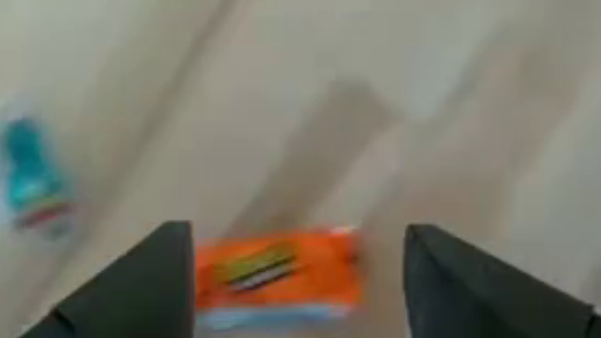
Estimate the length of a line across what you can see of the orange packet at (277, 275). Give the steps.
Real span ≈ 3.5 cm
Endpoints: (273, 233), (282, 320)
Span in pixels = √((282 − 273)² + (320 − 233)²) = 87 px
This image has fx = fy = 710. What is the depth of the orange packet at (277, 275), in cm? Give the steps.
Distance from the camera = focal length × real span ÷ span in pixels = 710 × 3.5 ÷ 87 = 28.6 cm
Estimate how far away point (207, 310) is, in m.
0.289
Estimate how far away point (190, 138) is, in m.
0.306
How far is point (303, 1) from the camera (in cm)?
30.2
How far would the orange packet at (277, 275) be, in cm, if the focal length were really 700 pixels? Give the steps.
Distance from the camera = focal length × real span ÷ span in pixels = 700 × 3.5 ÷ 87 = 28.2 cm
